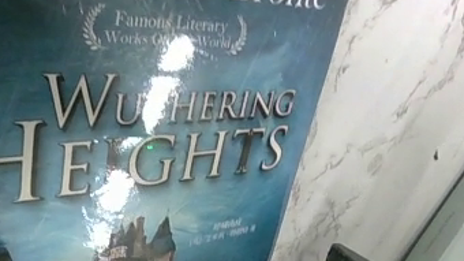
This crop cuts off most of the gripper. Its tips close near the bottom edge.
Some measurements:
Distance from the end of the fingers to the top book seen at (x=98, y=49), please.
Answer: 59 mm
